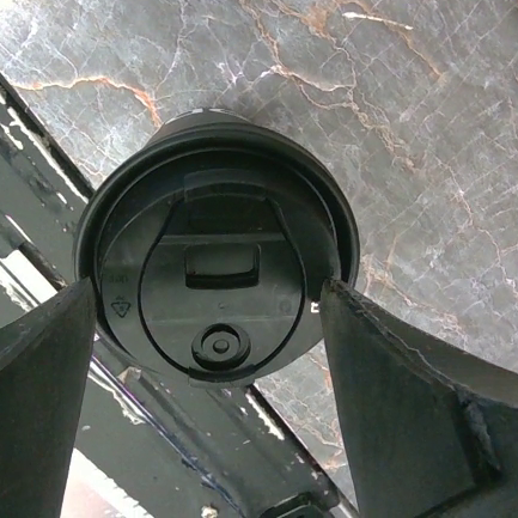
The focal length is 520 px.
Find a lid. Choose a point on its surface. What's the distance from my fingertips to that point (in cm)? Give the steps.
Where the fingertips would meet: pixel (207, 291), depth ≈ 15.0 cm
Lid: pixel (217, 230), depth ≈ 14.0 cm
Ahead = object depth - fingertip depth = 14.0 - 15.0 = -1.0 cm
Right of the fingertips ≈ 0.3 cm
Down from the fingertips ≈ -1.7 cm
Total distance = √(ahead² + right² + down²) = √((-1.0)² + 0.3² + (-1.7)²) = 2.0 cm
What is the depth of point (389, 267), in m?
0.291
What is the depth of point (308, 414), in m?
0.333
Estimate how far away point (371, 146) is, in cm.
26.3
